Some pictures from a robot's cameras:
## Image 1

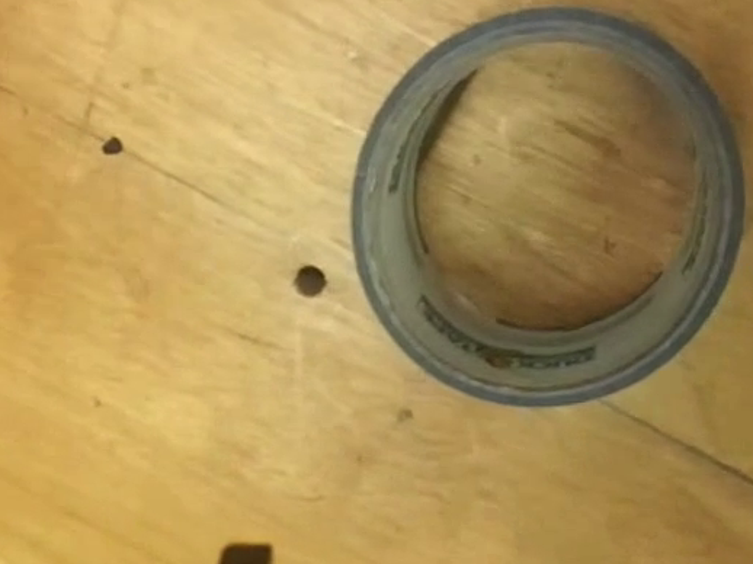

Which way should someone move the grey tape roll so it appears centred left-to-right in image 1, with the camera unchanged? Left.
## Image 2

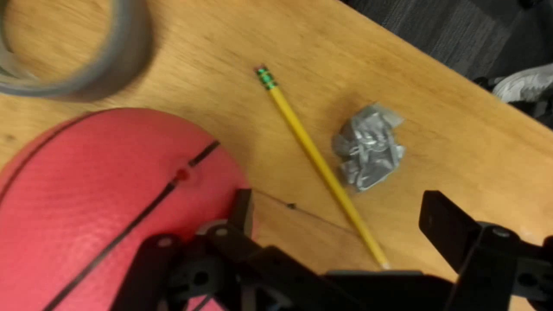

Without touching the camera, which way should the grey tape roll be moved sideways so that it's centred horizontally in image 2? Right.
